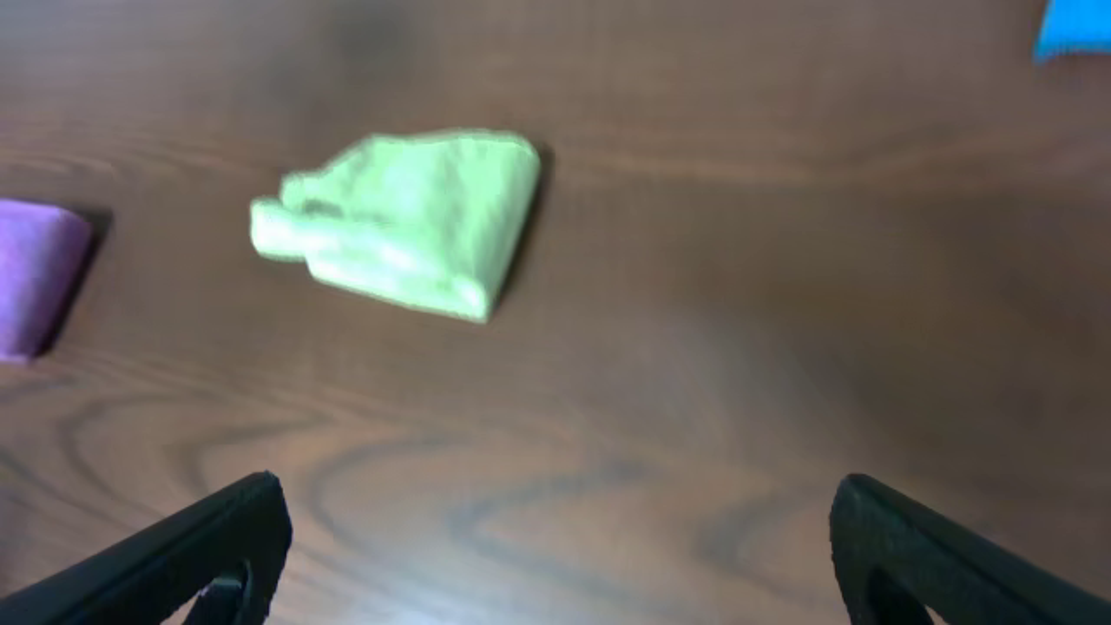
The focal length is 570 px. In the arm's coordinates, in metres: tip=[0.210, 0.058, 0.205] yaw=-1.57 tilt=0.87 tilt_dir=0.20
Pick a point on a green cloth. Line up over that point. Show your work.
Green cloth: pixel (400, 223)
Where the gripper would land: (646, 545)
Gap right in the image ≈ -0.134 m
Gap up in the image ≈ 0.180 m
Image right, in the arm's axes = (cos(yaw), sin(yaw)) = (cos(-1.57), sin(-1.57)) = (0.001, -1.000)
Image up, in the arm's axes = (-sin(yaw), cos(yaw)) = (1.000, 0.001)
Move = gap right × image right + gap up × image up = -0.134 × (0.001, -1.000) + 0.180 × (1.000, 0.001) = (0.180, 0.134) m
New position = tip + move = (0.210, 0.058) + (0.180, 0.134) = (0.390, 0.192) m
Distance to move = √(0.180² + 0.134²) = 0.224 m
Already lined up (within 0.02 m)? 0.224 ≥ 0.02, so no
